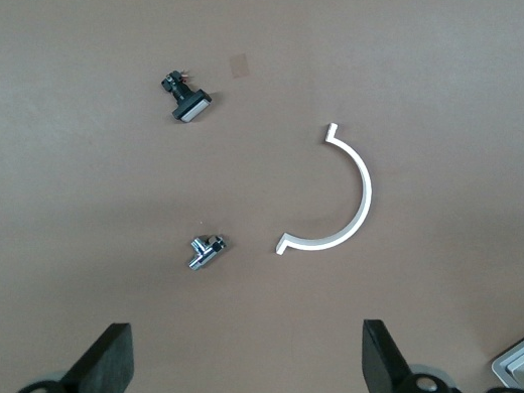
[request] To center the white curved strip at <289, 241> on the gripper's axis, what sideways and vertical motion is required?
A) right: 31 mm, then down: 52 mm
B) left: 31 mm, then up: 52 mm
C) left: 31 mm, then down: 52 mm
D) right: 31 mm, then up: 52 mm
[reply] A
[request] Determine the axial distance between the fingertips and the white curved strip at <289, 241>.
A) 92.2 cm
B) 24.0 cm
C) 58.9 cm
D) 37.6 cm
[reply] D
